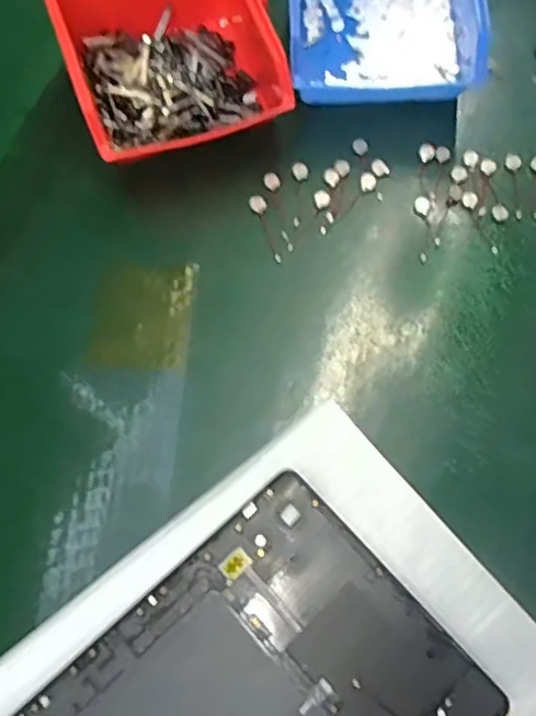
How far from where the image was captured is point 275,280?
390 mm

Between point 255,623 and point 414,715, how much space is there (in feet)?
0.281

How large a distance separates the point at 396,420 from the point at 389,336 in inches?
2.05

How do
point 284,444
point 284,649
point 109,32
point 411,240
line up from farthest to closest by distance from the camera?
point 109,32 > point 411,240 > point 284,444 > point 284,649

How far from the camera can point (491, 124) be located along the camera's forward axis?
42.6cm

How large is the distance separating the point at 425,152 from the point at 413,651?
304 mm

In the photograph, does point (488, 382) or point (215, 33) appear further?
point (215, 33)

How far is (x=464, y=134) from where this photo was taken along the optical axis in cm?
42.7

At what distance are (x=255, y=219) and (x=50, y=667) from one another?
270 millimetres

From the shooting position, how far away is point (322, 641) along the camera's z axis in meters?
0.305

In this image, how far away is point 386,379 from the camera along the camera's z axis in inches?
14.10

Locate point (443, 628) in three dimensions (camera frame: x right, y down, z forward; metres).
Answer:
(0.086, 0.133, 0.300)

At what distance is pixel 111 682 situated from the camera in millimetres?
305

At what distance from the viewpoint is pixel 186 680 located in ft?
0.990

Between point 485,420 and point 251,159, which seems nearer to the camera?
point 485,420

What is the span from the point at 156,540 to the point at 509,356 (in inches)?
8.67

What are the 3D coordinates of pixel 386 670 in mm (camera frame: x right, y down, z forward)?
(57, 150, 296)

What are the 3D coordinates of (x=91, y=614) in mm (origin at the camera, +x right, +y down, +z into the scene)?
(-85, 126, 316)

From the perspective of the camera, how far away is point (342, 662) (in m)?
0.300

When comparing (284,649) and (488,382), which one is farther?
(488,382)

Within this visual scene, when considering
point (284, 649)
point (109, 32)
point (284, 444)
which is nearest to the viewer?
point (284, 649)

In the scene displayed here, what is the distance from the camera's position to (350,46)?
17.89 inches

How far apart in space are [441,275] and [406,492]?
13.6 cm
